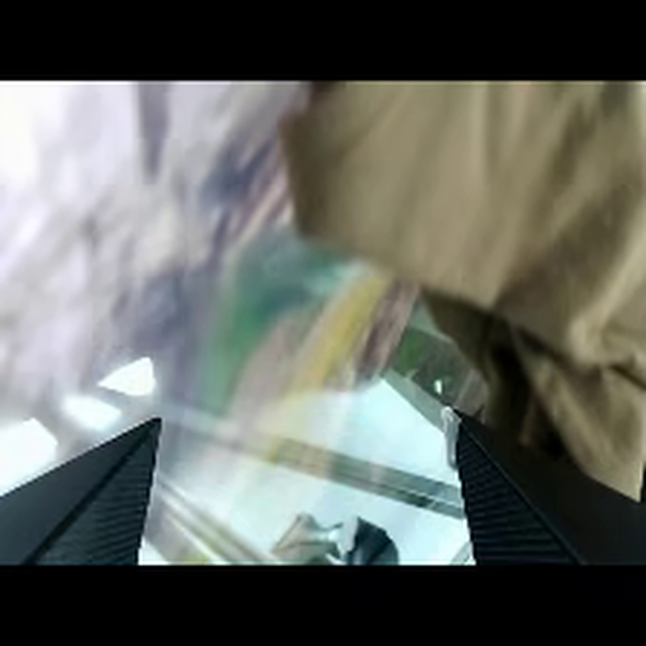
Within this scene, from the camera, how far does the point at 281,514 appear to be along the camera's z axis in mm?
283

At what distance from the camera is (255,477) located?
25.6 cm

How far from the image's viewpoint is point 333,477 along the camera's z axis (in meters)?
0.303

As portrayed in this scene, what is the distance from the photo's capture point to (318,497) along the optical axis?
302 mm

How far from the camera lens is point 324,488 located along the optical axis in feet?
0.990

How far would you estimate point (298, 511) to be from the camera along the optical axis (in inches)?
11.51

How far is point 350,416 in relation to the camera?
0.292 metres

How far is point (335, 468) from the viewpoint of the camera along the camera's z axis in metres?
0.302
